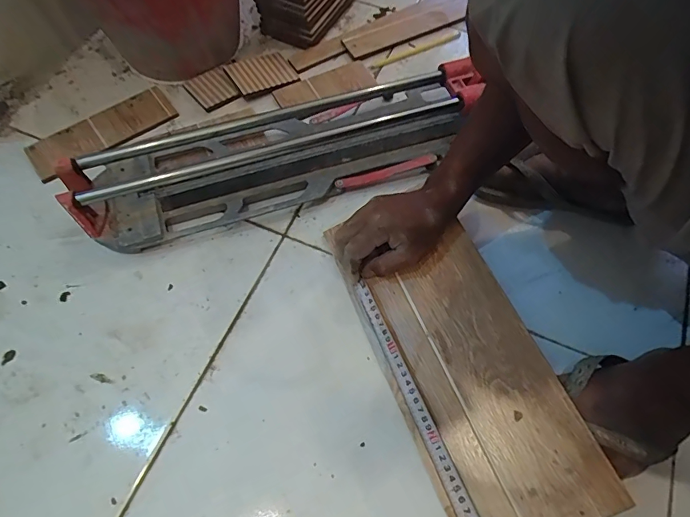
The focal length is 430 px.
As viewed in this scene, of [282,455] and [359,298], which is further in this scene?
[359,298]

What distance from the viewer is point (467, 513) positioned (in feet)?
1.383

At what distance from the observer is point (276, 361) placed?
50.7 cm

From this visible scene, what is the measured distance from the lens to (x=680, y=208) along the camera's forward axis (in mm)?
339

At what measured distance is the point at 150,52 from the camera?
637 millimetres

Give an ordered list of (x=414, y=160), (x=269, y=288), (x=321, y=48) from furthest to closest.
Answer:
(x=321, y=48) → (x=414, y=160) → (x=269, y=288)

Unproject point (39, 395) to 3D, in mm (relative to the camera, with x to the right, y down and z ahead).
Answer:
(-338, 151, 482)

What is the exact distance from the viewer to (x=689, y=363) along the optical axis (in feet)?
1.356

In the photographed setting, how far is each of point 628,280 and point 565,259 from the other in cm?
7.7

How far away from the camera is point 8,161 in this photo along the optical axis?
626mm

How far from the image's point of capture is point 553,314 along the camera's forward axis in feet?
1.741

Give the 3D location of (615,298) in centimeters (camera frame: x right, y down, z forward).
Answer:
(33.5, 5.0, 53.7)

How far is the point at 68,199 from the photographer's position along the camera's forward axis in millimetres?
493

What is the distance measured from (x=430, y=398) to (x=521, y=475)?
0.109 m

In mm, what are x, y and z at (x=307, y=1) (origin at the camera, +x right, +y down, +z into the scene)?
(-58, -404, 680)

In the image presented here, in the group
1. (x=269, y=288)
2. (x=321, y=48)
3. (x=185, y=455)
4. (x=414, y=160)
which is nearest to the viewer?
(x=185, y=455)

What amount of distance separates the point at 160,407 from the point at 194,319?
10.3 centimetres

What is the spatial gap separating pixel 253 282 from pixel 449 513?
13.09 inches

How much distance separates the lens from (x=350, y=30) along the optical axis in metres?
0.769

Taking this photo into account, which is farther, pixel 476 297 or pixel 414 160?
pixel 414 160

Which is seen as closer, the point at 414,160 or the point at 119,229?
the point at 119,229

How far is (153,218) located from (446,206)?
0.366 meters

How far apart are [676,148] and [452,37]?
574 millimetres
